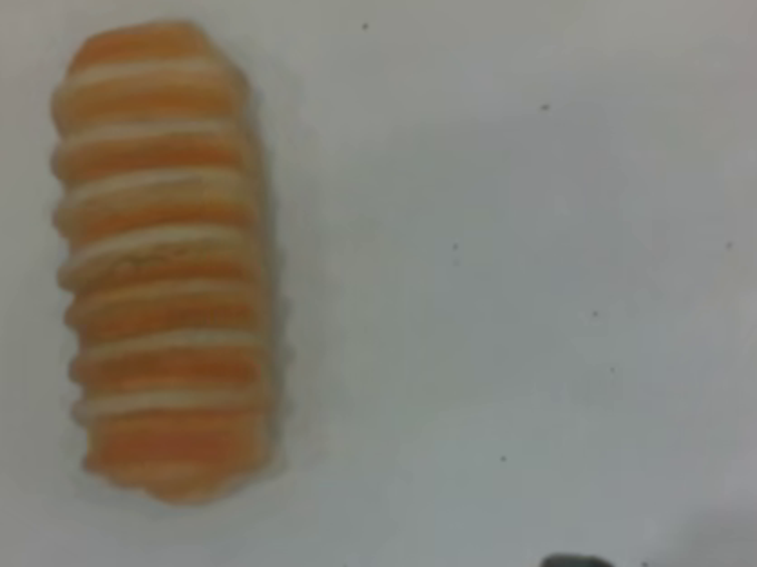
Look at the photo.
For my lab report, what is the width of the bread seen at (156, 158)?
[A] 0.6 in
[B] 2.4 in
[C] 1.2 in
[B] 2.4 in
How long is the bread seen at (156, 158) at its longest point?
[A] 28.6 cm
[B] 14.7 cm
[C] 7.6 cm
[B] 14.7 cm
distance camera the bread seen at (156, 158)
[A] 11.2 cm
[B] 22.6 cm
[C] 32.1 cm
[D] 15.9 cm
[C] 32.1 cm
